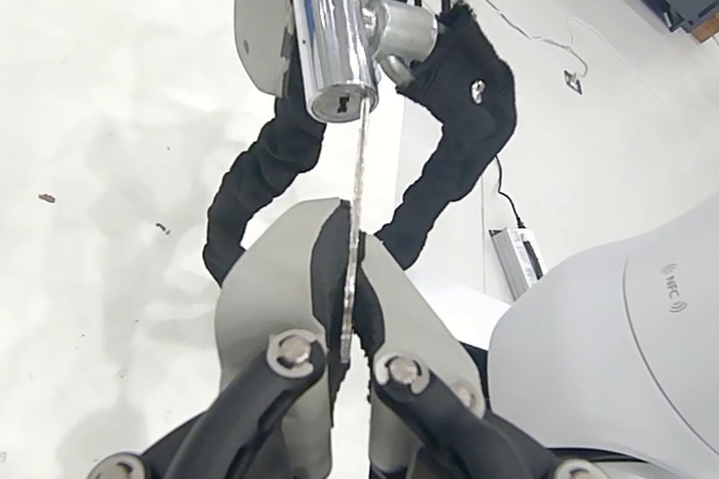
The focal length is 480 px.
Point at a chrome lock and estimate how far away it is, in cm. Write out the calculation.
Location: (333, 26)
Endpoints: (294, 32), (362, 20)
Size in the image = √((362 - 294)² + (32 - 20)²) = 69 px
Real size ≈ 1.9 cm
Depth = focal length × real size / size in the image = 480 × 1.9 / 69 = 13.2 cm
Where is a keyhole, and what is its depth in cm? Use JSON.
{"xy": [343, 106], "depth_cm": 12.9}
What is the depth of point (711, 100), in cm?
368.0
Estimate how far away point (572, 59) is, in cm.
264.7
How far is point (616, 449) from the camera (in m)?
0.371
